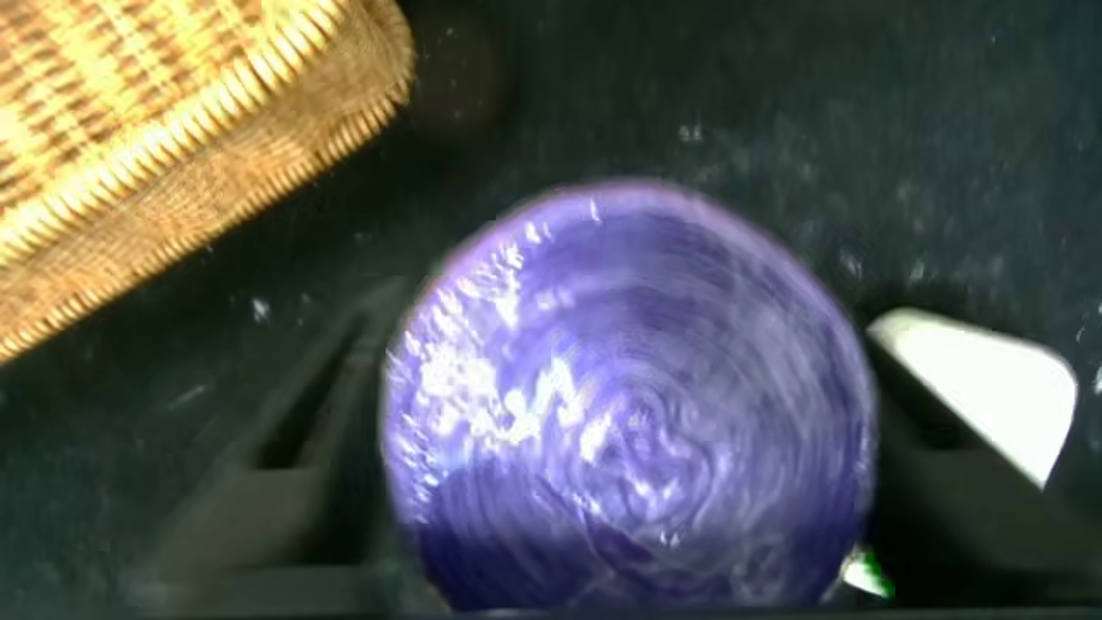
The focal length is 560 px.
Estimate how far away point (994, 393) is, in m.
0.162
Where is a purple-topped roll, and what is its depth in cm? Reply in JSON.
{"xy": [629, 415], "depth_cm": 6.4}
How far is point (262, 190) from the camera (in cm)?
16.2
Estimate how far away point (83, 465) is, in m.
0.183
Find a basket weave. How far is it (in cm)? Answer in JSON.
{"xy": [185, 104], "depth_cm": 10.3}
